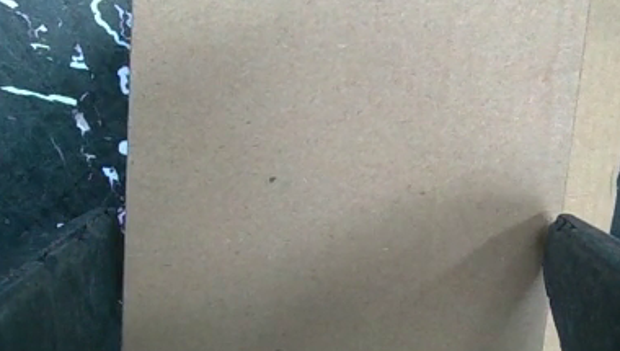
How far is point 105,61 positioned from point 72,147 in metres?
0.02

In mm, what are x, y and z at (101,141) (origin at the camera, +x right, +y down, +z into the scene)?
(-51, -9, 178)

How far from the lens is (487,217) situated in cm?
14.4

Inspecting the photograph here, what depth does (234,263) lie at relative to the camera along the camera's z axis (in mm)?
136

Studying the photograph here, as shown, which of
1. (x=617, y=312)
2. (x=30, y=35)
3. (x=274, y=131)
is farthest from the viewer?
(x=30, y=35)

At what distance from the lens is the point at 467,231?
144 millimetres

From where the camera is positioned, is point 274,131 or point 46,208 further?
point 46,208

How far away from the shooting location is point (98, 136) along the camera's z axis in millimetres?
178

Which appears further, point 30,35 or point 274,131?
point 30,35

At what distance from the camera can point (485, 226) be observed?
144mm

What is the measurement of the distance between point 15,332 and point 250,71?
5.8cm

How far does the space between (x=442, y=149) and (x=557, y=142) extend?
2.5 cm

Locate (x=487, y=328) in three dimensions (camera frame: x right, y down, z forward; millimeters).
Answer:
(38, 33, 150)

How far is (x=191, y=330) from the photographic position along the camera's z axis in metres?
0.14

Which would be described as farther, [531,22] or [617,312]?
[531,22]

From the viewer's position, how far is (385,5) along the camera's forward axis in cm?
13.0

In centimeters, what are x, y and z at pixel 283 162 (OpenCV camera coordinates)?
(-0.5, -0.3, 13.3)

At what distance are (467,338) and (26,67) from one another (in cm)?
12.0

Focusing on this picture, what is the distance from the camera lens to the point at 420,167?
139mm

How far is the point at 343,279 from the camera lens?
0.14m

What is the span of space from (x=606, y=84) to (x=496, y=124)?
8.1 centimetres

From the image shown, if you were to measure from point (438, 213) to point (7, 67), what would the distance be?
107mm

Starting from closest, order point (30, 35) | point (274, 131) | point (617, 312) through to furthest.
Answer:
point (617, 312)
point (274, 131)
point (30, 35)
